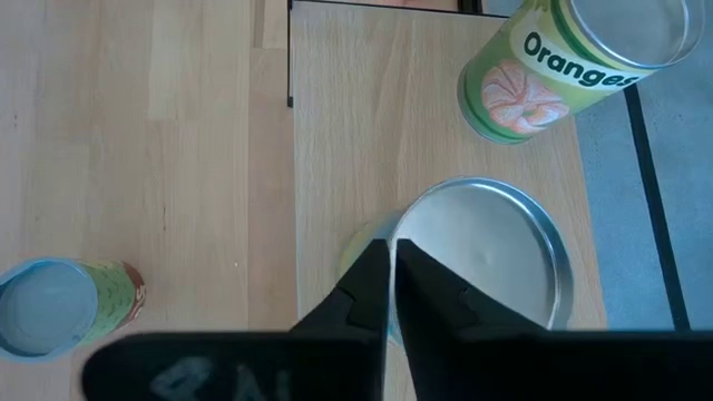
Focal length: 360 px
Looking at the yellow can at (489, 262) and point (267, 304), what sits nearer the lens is the yellow can at (489, 262).
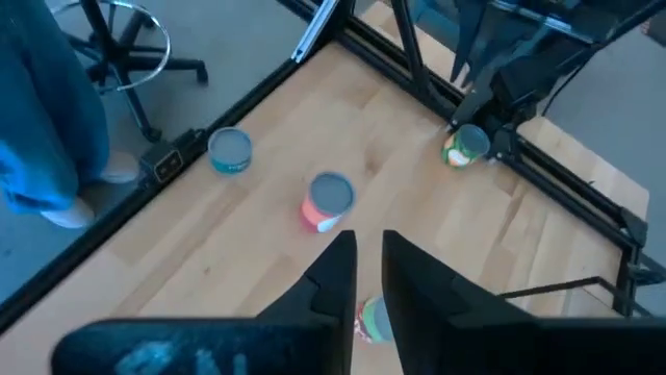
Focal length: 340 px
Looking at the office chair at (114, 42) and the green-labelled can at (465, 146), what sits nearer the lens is the green-labelled can.
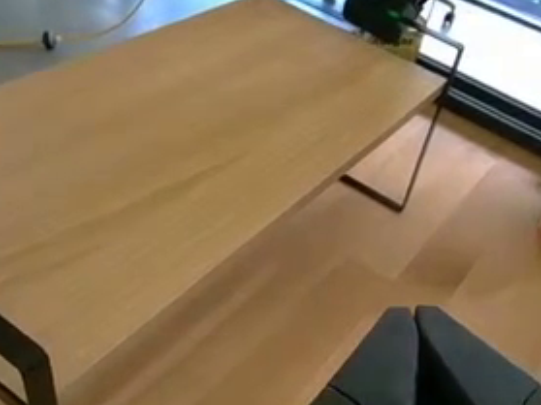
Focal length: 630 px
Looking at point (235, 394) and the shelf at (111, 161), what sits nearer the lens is the shelf at (111, 161).
